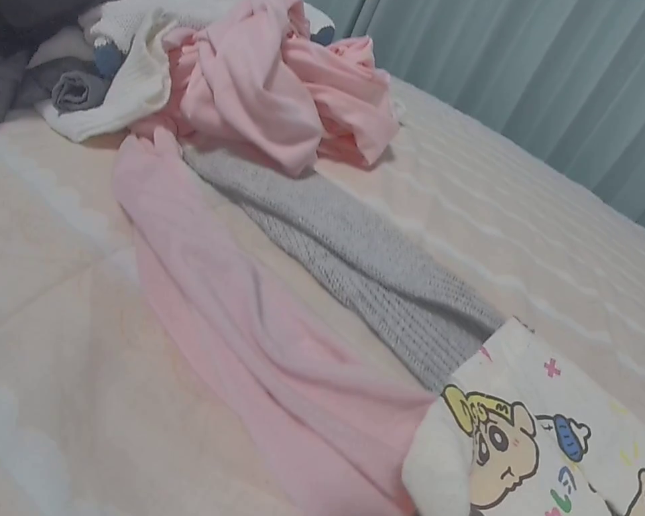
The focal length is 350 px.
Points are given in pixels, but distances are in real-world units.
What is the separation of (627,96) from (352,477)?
1350 millimetres

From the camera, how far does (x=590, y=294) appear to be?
25.2cm

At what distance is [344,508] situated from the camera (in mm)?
80

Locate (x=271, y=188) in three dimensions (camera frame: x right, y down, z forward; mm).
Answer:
(-29, -39, 204)

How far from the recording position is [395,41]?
1149 mm

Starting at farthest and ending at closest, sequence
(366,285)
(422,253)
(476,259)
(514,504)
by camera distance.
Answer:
1. (476,259)
2. (422,253)
3. (366,285)
4. (514,504)

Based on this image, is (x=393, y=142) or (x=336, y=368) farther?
(x=393, y=142)

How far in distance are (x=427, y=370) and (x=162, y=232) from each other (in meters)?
0.118

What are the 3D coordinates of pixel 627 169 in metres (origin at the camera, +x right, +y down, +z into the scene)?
(1.014, -0.373, 0.906)

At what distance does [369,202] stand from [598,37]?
1.180m

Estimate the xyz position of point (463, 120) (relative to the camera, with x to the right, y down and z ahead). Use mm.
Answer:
(312, -342, 775)

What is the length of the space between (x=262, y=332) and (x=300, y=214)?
0.086 meters

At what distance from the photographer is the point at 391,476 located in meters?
0.087

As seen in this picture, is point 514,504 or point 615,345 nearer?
point 514,504

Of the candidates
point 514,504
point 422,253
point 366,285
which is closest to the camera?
point 514,504

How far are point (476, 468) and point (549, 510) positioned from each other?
0.032 metres

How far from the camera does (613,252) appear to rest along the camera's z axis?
39.5 cm

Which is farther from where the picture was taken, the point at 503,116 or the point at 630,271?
the point at 503,116

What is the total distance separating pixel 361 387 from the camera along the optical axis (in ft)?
0.352

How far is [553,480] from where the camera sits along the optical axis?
0.082 m

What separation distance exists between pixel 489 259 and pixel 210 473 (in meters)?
0.225

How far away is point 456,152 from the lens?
0.475 meters

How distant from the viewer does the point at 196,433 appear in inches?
3.91
